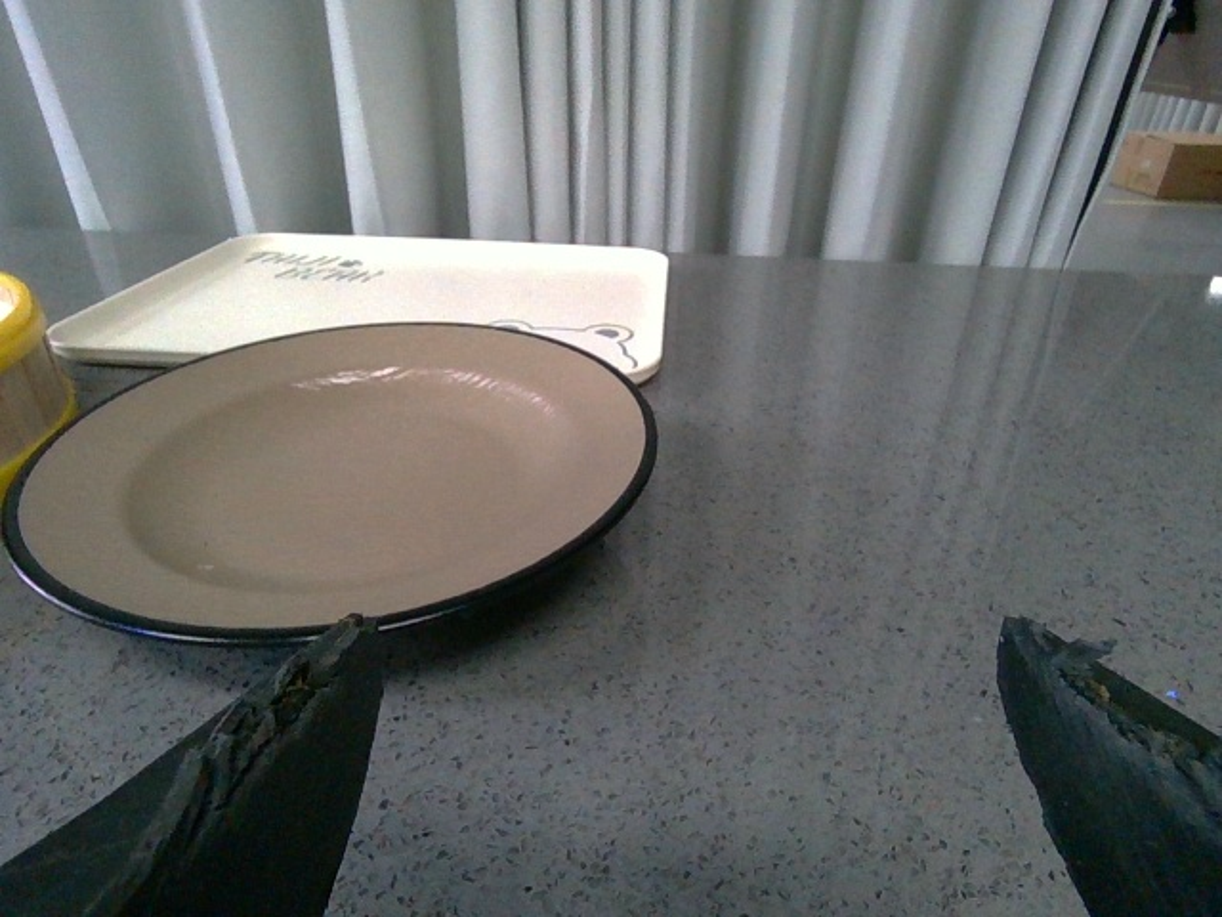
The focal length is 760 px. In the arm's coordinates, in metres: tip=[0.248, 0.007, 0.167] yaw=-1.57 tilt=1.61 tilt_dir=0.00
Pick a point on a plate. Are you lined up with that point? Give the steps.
Plate: pixel (388, 472)
Spot straight below the gripper: below the image
Error right in the image ≈ -0.104 m
Error up in the image ≈ 0.205 m
Image right, in the arm's axes = (cos(yaw), sin(yaw)) = (cos(-1.57), sin(-1.57)) = (0.001, -1.000)
Image up, in the arm's axes = (-sin(yaw), cos(yaw)) = (1.000, 0.001)
Move = error right × image right + error up × image up = -0.104 × (0.001, -1.000) + 0.205 × (1.000, 0.001) = (0.205, 0.104) m
Goal = tip + move = (0.248, 0.007) + (0.205, 0.104) = (0.453, 0.111) m
Distance to move = √(0.205² + 0.104²) = 0.230 m
Lined up (within 0.02 m)? 0.230 ≥ 0.02, so no
